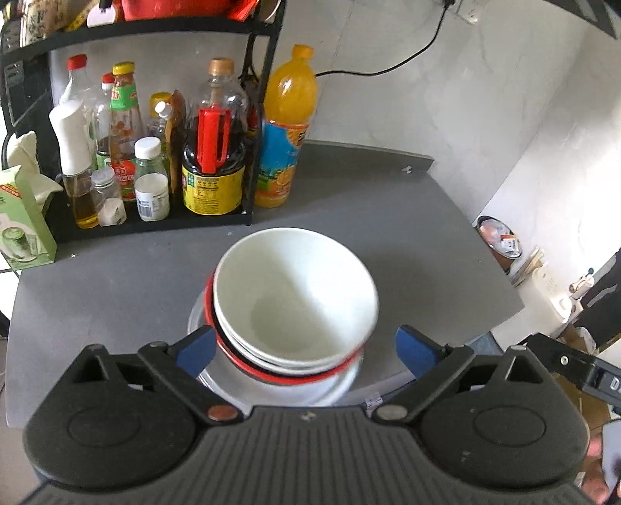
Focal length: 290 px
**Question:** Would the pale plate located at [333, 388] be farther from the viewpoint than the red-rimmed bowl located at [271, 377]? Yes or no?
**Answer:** Yes.

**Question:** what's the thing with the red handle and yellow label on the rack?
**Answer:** It's a large plastic bottle of dark liquid, possibly soy sauce.

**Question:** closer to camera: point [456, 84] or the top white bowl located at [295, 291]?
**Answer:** Between point [456, 84] and the top white bowl located at [295, 291], the one closer to the camera is the top white bowl located at [295, 291].

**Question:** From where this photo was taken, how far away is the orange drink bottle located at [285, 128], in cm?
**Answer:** The distance between the lens and the orange drink bottle located at [285, 128] is 40.1 centimetres.

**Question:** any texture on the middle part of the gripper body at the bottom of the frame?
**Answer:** Yes, it has fine parallel ridges running along it.

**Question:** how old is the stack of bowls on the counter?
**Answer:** Can't tell their age from a photo.

